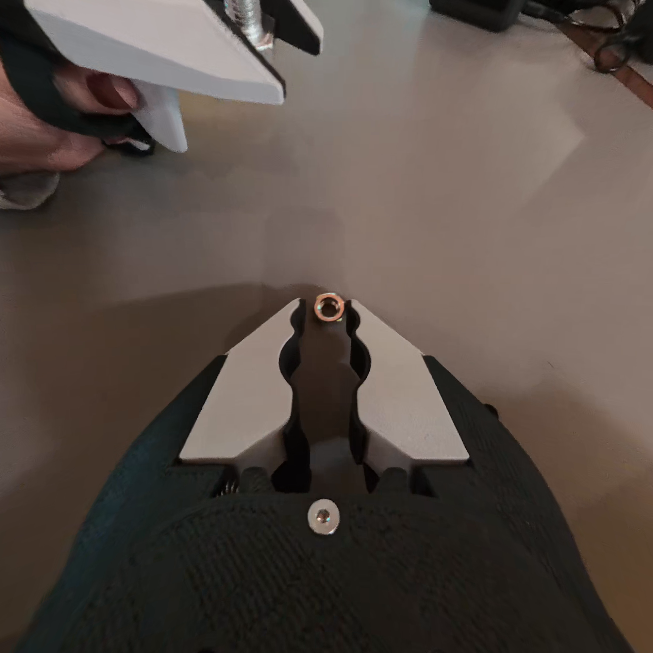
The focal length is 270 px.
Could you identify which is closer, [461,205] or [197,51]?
[197,51]

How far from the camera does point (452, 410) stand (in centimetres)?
7.5

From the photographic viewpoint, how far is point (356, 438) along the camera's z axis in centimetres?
7.4

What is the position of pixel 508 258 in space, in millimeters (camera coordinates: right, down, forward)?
(111, -41, 167)

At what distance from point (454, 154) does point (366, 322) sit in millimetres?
159

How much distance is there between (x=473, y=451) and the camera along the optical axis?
0.213 ft

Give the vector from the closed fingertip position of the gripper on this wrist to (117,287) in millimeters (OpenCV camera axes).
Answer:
(-120, -9, 4)

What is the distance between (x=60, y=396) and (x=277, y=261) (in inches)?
5.19

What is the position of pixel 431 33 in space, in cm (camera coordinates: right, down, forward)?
(8.7, -24.5, 22.9)

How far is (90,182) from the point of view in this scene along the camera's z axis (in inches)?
7.05

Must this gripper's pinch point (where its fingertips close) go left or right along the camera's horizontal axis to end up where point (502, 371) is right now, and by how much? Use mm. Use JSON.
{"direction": "right", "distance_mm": 95}

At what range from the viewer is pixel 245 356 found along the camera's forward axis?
3.74 inches

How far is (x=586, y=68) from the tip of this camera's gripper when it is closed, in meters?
0.291

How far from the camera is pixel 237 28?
74 mm

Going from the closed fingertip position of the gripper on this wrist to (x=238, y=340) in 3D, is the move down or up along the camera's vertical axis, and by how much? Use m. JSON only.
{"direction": "down", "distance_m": 0.021}

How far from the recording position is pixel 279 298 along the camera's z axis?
158mm

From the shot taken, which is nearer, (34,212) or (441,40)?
(34,212)

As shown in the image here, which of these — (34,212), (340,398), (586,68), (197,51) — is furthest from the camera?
(586,68)

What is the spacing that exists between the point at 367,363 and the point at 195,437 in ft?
0.182

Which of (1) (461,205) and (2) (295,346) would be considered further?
(1) (461,205)

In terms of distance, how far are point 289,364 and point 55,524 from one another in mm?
132

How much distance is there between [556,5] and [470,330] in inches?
12.92

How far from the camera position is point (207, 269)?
0.162 metres

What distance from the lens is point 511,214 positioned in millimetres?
177

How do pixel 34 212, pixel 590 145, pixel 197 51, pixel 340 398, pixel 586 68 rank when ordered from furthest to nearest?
pixel 586 68
pixel 590 145
pixel 34 212
pixel 340 398
pixel 197 51

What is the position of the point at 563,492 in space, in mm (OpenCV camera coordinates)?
(112, 79, 130)

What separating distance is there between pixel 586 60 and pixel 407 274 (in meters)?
0.252
